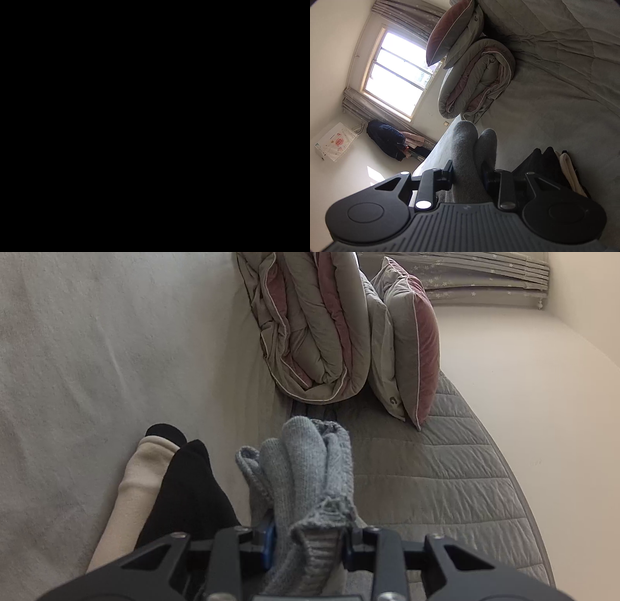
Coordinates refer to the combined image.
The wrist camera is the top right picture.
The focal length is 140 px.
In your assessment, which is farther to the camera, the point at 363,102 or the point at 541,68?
the point at 363,102

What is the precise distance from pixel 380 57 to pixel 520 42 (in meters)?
2.59

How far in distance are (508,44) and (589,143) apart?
2.064 ft

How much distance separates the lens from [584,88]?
19.5cm

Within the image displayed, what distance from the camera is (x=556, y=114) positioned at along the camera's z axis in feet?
0.89

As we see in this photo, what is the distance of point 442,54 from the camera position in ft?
2.14

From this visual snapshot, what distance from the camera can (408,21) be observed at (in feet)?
5.16

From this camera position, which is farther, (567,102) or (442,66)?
(442,66)

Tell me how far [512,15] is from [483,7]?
22.2cm

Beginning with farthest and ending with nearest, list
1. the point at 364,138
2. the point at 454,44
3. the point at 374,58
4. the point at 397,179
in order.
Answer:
the point at 364,138 > the point at 374,58 > the point at 454,44 > the point at 397,179

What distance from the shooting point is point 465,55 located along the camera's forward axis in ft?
2.09

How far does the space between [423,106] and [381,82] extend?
1.01 m

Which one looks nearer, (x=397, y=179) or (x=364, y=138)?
(x=397, y=179)

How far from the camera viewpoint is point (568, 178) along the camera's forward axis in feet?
0.49

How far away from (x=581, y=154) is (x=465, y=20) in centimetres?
70.4

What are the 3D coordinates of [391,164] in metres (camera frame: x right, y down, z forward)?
(-1.402, 0.690, 2.394)

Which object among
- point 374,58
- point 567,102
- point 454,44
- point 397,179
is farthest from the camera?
point 374,58

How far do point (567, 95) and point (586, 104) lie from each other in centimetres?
6.4

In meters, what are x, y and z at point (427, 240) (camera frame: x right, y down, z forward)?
(-0.013, 0.038, 0.036)

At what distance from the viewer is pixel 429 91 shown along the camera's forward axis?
2354mm

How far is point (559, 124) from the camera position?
0.831ft

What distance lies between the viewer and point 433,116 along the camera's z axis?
8.381 feet

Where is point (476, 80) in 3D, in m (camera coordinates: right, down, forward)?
(0.053, -0.240, 0.700)
